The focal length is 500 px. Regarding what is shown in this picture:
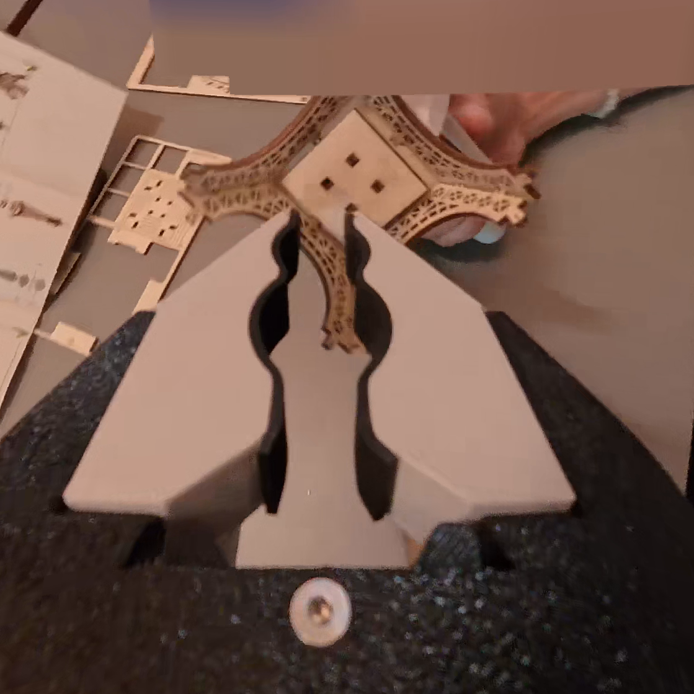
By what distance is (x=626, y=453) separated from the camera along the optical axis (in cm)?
7.6

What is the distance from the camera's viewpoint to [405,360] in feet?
0.286

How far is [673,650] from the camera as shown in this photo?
5.8 centimetres

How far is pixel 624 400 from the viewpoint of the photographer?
272 mm

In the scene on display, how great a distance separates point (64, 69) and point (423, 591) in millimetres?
395

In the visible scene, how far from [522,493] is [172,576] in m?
0.044

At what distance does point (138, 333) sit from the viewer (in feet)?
0.295

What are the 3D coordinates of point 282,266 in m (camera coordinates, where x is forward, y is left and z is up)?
(0.114, 0.015, 0.019)

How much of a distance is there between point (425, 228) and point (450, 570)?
10.7 centimetres

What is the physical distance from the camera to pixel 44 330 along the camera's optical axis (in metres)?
0.336

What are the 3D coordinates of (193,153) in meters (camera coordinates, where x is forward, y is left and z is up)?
(0.354, 0.116, 0.148)

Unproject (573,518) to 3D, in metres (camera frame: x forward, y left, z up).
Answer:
(0.068, -0.028, -0.021)

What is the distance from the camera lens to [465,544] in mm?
64

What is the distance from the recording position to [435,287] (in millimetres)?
104

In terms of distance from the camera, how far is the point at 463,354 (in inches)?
3.50
